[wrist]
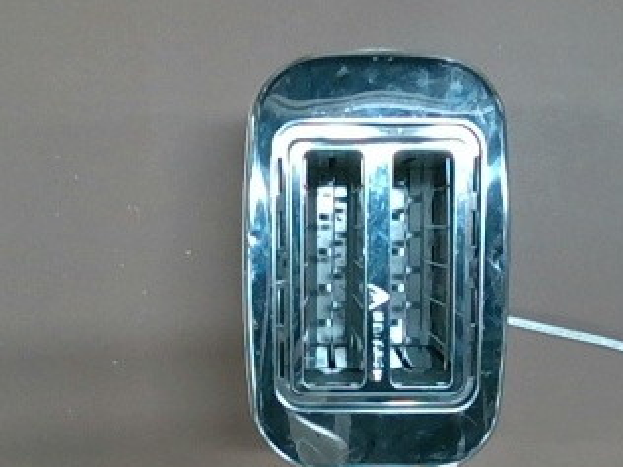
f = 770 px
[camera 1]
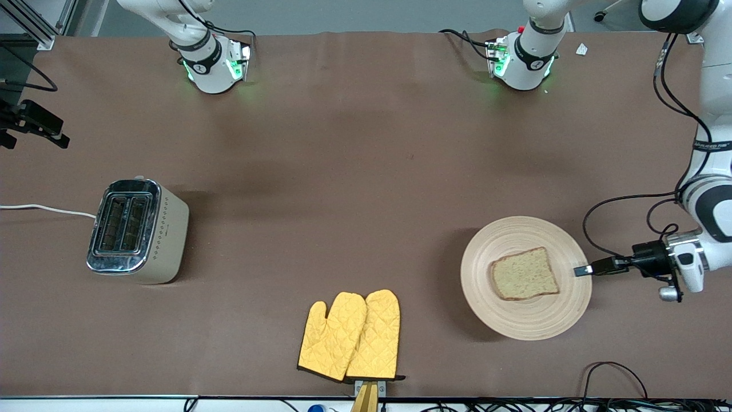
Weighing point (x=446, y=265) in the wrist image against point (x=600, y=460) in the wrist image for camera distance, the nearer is point (x=446, y=265) in the wrist image.
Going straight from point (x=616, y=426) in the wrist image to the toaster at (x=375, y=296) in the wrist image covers 0.307 m.
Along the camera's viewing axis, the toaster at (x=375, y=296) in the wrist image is 0.442 m out.
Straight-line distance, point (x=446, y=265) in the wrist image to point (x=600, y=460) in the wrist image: 0.281 m.
